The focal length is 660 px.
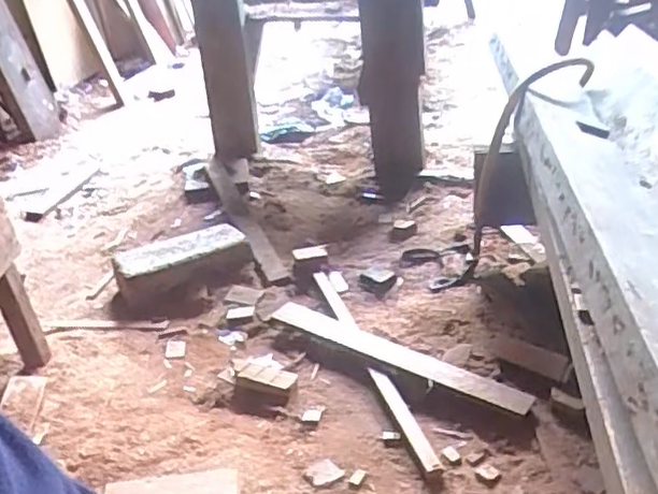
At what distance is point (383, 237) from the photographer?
1.564 m

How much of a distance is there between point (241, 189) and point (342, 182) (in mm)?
291

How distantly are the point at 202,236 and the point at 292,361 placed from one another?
47.5cm

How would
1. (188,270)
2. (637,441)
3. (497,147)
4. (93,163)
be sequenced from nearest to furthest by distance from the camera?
(637,441) → (497,147) → (188,270) → (93,163)

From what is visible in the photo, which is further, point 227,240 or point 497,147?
point 227,240

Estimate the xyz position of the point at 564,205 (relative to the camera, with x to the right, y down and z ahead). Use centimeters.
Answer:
(29.2, -5.1, 81.9)

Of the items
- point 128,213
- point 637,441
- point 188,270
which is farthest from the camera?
point 128,213

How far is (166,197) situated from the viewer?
1.966 metres

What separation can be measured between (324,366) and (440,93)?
161.8 cm

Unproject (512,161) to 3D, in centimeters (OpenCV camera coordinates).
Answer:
(30.2, -14.1, 109.0)

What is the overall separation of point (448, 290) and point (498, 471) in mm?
439

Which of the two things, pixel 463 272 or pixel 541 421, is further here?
pixel 463 272

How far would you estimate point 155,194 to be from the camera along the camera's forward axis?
2030 mm

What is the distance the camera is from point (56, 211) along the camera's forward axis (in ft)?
6.520

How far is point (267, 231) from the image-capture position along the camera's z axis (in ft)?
5.729

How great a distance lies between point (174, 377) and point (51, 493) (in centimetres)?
96.9

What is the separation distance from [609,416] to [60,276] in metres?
1.370

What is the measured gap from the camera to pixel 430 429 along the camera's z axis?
99.7 cm

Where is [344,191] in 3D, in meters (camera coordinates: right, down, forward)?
(0.044, -0.155, 1.858)

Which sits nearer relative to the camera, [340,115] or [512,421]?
[512,421]

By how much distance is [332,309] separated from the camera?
1.289 m

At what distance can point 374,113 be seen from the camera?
7.237 feet

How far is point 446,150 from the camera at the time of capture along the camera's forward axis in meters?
2.030
